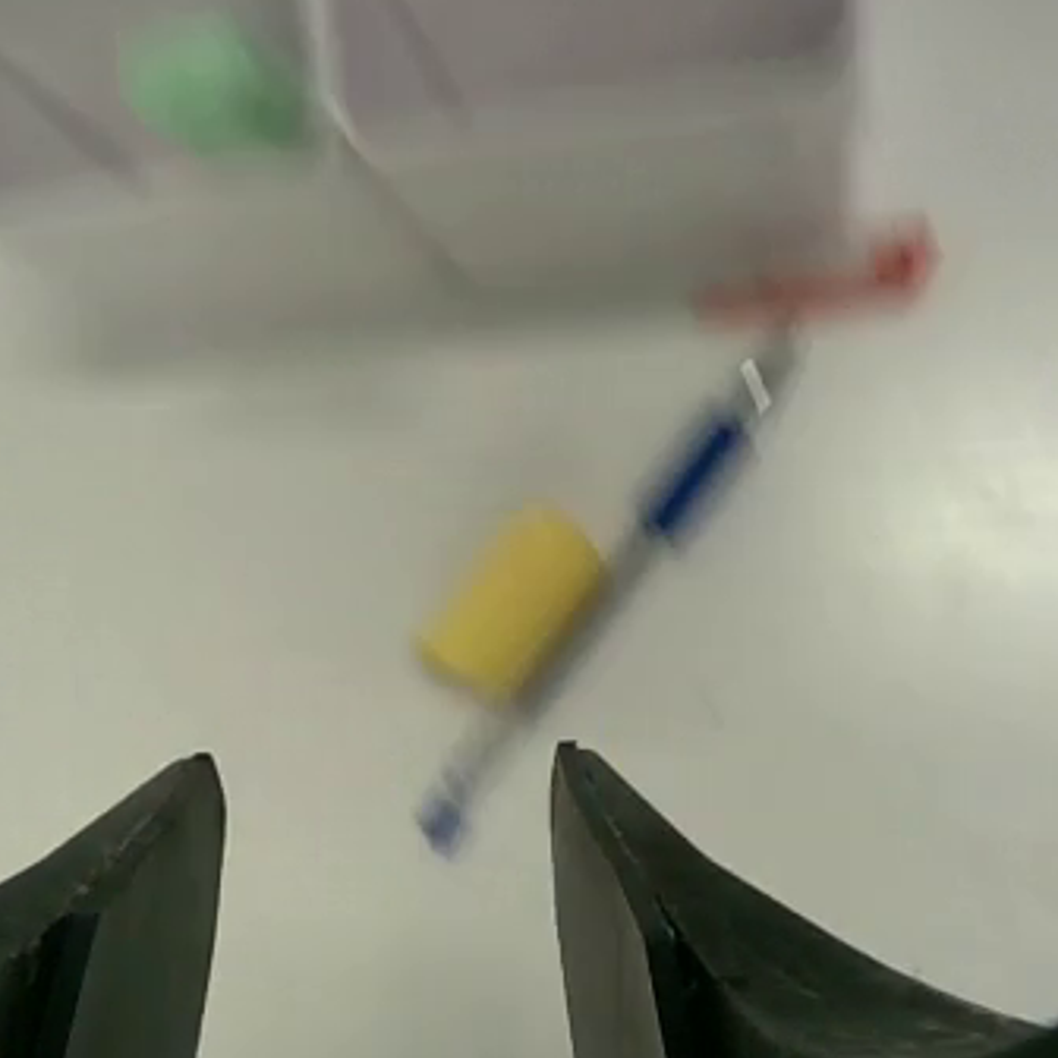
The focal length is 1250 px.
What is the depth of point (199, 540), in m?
0.32
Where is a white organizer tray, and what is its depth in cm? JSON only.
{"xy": [571, 61], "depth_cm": 26.7}
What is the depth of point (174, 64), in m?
0.20
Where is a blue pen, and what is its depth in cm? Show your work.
Position in the image: (684, 486)
Opposite edges: (426, 835), (795, 340)
Apparent size = sqrt((795 - 426)^2 + (835 - 340)^2) = 617 px
Real size ≈ 13.7 cm
Depth = focal length * real size / apparent size = 1250 * 13.7 / 617 = 27.8 cm
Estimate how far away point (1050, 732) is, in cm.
24.3
